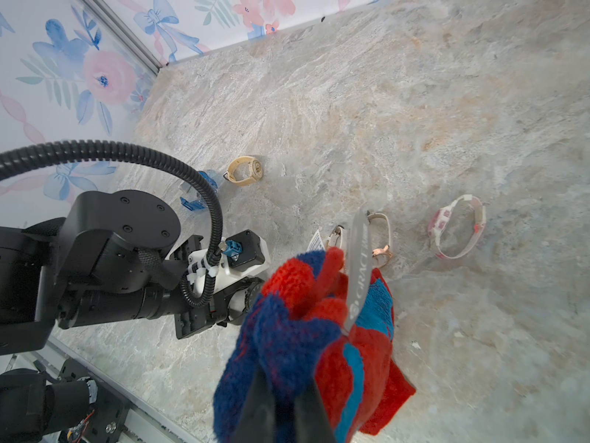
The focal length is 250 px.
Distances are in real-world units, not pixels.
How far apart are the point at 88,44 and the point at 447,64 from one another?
84.0 centimetres

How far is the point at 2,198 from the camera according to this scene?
1.718ft

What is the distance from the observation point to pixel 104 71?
678 mm

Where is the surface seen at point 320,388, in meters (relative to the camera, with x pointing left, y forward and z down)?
(-0.008, 0.075, 0.047)

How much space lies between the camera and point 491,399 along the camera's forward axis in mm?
233

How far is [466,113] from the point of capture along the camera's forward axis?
330mm

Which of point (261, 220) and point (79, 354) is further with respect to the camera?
point (79, 354)

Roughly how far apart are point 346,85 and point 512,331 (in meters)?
0.39

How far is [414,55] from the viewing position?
39.4 cm

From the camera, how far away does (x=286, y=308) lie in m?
0.08

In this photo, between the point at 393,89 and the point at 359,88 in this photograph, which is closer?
the point at 393,89

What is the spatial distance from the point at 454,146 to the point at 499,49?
0.486 feet

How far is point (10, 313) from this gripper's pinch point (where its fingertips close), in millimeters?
205

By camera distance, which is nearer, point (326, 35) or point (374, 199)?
point (374, 199)

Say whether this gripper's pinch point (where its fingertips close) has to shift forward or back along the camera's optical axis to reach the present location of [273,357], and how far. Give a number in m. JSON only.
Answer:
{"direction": "back", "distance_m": 0.024}

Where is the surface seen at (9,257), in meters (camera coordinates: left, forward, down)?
(0.208, 0.177, 0.025)

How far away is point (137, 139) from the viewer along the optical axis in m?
0.66

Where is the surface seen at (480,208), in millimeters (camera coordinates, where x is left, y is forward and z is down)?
(-206, 278, -13)

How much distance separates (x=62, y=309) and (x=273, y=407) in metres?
0.23

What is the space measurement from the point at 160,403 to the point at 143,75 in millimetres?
836

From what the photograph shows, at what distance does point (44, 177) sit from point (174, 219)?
619 millimetres

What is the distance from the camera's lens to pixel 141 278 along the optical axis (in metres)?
0.20

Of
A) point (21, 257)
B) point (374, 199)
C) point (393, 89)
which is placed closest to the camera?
point (21, 257)

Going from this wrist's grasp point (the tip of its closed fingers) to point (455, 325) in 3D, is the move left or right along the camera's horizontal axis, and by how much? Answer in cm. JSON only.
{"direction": "right", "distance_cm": 16.9}

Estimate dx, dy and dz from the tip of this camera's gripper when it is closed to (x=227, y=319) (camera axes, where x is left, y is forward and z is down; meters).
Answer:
(0.079, 0.197, 0.057)

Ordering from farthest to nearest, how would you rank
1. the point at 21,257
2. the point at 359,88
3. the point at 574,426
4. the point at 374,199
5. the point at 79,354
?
the point at 79,354 > the point at 359,88 > the point at 374,199 > the point at 574,426 > the point at 21,257

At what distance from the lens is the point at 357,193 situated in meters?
0.35
